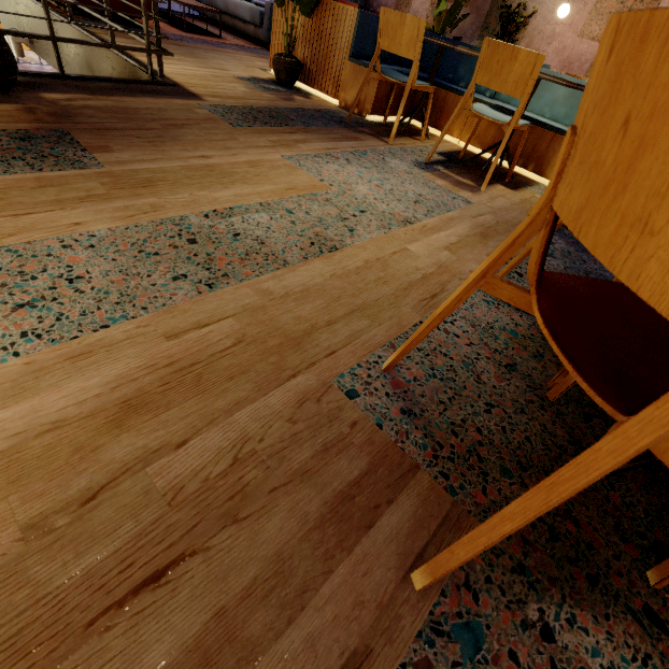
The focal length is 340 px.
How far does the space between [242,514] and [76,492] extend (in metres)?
0.32

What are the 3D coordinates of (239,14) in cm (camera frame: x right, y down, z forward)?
(-157, -529, 562)

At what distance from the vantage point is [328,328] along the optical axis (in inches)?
45.4

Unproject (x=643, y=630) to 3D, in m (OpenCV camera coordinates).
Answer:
(0.64, 0.61, 0.72)

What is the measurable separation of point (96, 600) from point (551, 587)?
872 millimetres

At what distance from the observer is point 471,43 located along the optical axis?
781 cm

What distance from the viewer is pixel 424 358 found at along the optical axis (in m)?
1.16

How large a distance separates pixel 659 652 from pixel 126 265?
5.46 ft

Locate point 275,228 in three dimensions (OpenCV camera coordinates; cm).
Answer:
(-26, -48, 154)

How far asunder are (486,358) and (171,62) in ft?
13.5

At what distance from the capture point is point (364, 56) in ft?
11.7

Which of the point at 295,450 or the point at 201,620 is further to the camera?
the point at 295,450

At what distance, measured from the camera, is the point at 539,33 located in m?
6.97

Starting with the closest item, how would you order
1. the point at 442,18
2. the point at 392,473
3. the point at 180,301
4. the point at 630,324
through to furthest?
the point at 630,324, the point at 392,473, the point at 180,301, the point at 442,18

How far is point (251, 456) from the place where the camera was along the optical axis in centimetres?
79

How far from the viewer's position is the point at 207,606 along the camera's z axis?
0.59m

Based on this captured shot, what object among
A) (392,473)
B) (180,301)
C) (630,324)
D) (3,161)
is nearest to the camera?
(630,324)

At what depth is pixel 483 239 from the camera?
2.00 m

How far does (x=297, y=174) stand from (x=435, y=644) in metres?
2.12

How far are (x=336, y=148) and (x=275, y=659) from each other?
281 cm

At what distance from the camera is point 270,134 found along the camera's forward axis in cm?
248

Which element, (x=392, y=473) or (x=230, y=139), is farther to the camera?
(x=230, y=139)

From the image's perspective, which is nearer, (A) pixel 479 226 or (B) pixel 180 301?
(B) pixel 180 301
